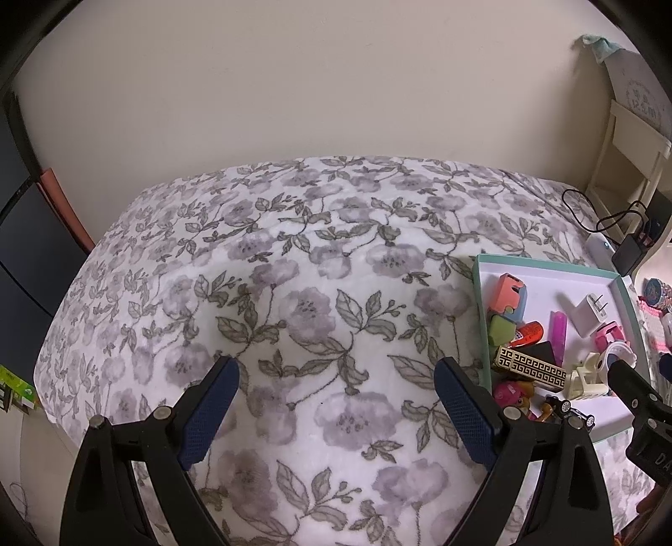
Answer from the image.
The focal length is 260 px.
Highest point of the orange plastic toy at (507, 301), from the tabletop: 0.031 m
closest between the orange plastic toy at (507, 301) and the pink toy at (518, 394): The pink toy
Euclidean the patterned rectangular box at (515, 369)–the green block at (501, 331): 0.047 m
